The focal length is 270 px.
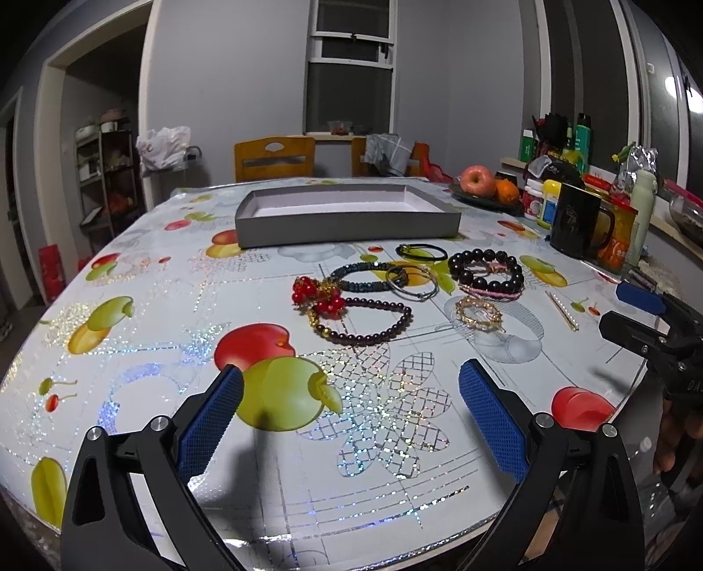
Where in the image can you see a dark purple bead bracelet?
[369, 321]

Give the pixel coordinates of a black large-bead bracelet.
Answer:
[485, 268]

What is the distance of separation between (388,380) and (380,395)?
0.012 meters

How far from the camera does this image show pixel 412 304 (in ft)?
0.705

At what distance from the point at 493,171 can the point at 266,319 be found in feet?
4.489

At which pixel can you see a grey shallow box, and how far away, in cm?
(346, 219), 30.9 cm

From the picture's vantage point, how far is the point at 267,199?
1.474 ft

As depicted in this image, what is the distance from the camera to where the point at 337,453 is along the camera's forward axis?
107 mm

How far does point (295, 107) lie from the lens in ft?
3.912

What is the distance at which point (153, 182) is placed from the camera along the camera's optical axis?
1.158m

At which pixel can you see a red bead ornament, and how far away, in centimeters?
(318, 299), 20.4 centimeters

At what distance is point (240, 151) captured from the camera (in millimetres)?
1160

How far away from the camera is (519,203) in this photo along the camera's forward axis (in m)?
0.554

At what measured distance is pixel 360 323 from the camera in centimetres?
19.1

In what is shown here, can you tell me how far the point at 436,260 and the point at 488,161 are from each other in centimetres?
123.4

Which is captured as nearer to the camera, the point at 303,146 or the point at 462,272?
the point at 462,272

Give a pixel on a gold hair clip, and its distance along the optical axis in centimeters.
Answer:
(478, 312), 20.7 centimeters

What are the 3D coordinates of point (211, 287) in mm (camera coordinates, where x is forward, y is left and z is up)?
(225, 129, 2)

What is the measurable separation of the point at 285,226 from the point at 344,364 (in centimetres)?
19.5

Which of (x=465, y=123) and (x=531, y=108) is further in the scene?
(x=465, y=123)

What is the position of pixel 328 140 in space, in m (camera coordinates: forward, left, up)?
(1.335, 0.129, 0.830)

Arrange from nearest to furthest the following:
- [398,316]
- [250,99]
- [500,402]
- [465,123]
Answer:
[500,402] → [398,316] → [250,99] → [465,123]

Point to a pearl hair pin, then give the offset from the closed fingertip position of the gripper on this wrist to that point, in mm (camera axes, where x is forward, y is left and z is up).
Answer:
(563,310), offset (79, -211, 15)
